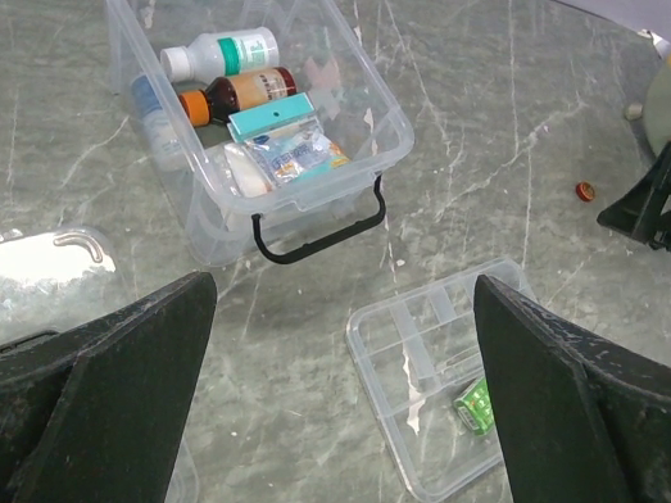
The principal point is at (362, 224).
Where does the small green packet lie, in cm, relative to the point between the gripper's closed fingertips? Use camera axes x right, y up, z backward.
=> (9.3, -13.6, -27.5)
